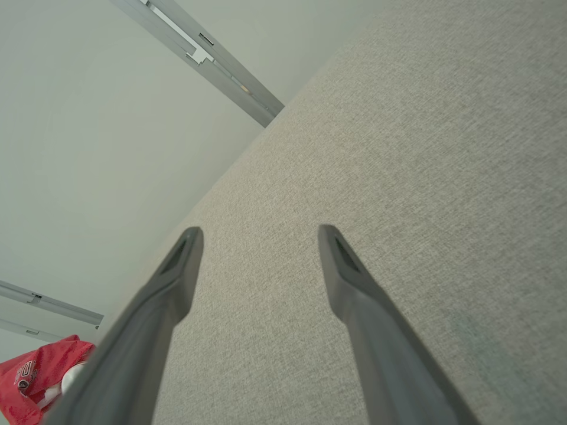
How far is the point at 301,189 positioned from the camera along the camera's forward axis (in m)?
0.272

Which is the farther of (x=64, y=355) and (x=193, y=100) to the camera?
(x=193, y=100)

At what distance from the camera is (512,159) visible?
0.163 m

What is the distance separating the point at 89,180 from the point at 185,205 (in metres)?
0.264

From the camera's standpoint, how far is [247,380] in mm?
212

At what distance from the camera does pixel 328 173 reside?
256 millimetres

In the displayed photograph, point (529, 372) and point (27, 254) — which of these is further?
point (27, 254)

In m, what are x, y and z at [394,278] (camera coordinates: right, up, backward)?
(0.063, -0.038, -0.175)

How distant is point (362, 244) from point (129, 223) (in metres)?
0.818

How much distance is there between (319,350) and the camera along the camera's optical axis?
185 mm

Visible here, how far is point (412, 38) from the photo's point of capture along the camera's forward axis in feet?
0.893

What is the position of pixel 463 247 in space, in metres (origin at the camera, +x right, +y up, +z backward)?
(0.091, -0.018, -0.159)

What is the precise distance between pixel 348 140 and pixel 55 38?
2.208 ft

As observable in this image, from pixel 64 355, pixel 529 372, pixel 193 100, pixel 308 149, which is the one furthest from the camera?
pixel 193 100

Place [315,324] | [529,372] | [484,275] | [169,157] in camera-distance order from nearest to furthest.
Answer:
[529,372] < [484,275] < [315,324] < [169,157]

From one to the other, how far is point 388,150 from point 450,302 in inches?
4.48

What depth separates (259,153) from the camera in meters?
0.390

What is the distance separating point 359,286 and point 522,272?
0.336ft

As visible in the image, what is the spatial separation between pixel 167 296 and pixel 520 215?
0.162 meters

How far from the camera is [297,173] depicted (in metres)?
0.290

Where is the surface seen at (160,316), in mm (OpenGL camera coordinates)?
(-31, -27, -71)

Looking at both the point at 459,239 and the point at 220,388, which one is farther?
the point at 220,388

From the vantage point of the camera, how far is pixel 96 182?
0.740 metres
